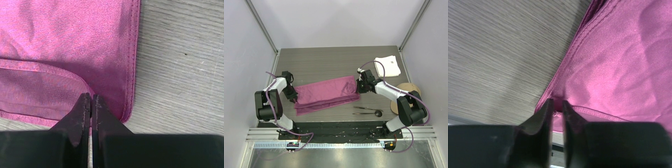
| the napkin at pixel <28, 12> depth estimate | 17.3 centimeters |
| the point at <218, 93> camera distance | 16.9 centimeters |
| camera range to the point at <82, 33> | 17.1 centimeters |
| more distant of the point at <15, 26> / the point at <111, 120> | The point at <15, 26> |
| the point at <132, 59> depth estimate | 16.9 centimeters |
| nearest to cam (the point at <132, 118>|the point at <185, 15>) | The point at <185, 15> |
